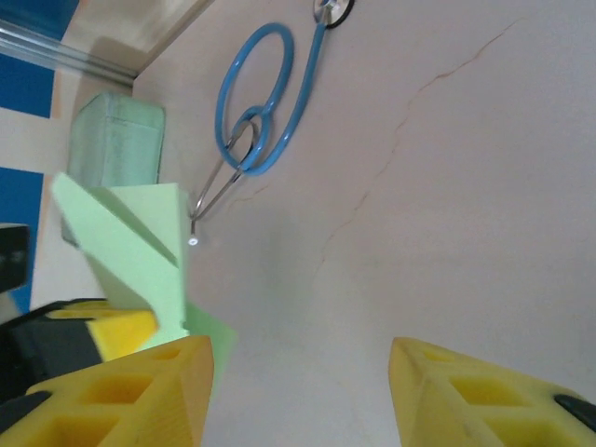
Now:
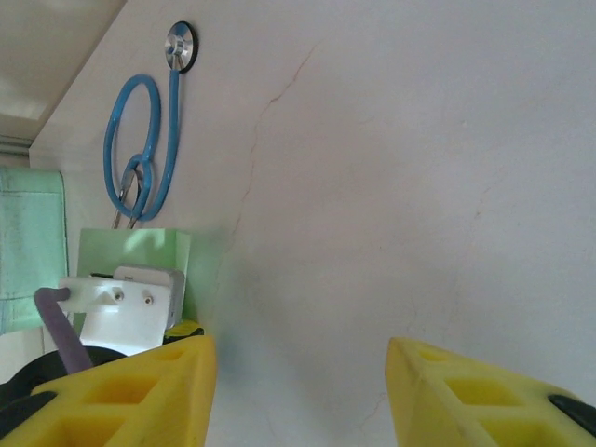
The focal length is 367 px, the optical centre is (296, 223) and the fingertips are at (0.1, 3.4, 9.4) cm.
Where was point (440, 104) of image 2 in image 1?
out of view
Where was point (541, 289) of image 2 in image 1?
out of view
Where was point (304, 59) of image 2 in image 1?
[496, 35]
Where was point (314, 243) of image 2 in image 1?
[457, 241]
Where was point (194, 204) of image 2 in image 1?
[313, 169]
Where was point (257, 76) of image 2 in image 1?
[425, 46]
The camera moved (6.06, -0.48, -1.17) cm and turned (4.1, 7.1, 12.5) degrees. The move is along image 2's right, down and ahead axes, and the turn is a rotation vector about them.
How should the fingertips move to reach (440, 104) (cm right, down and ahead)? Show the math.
Same point in image 1: out of view, so can't triangulate
Depth ≈ 18.9 cm
Right of the camera = (x − centre x) × depth ÷ focal length = (440 − 296) × 18.9 ÷ 367 = 7.4 cm
Down from the camera = (y − centre y) × depth ÷ focal length = (104 − 223) × 18.9 ÷ 367 = -6.1 cm
Offset = (right, down, depth) − fingertips = (7.4, -6.1, 18.9) − (0.1, 3.4, 9.4) = (7.3, -9.5, 9.5) cm
If I closed now, would that point be between the fingertips? no
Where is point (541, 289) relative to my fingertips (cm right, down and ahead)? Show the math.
Same point in image 1: out of view, so can't triangulate
Depth ≈ 16.1 cm
Right of the camera ≈ 10.9 cm
Down from the camera ≈ 2.9 cm
Offset = (right, down, depth) − fingertips = (10.9, 2.9, 16.1) − (0.1, 3.4, 9.4) = (10.8, -0.5, 6.7) cm
If I closed now, would that point be between the fingertips? no
